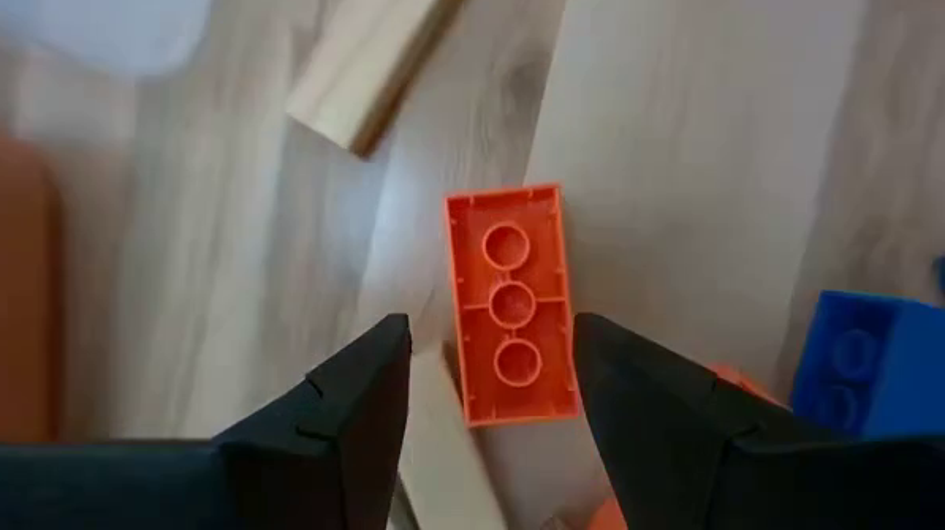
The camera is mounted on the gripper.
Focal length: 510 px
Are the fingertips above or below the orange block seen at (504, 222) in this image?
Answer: Below
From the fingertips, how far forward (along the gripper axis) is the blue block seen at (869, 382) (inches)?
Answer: 0.5 inches
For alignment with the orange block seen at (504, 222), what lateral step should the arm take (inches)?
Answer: 0.3 inches right
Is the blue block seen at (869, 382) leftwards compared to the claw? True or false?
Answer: False
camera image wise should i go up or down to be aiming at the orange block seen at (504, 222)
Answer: Up
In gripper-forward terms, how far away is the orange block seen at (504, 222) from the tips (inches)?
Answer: 1.6 inches
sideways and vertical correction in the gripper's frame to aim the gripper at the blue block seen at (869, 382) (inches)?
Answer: 3.9 inches right and 0.8 inches down
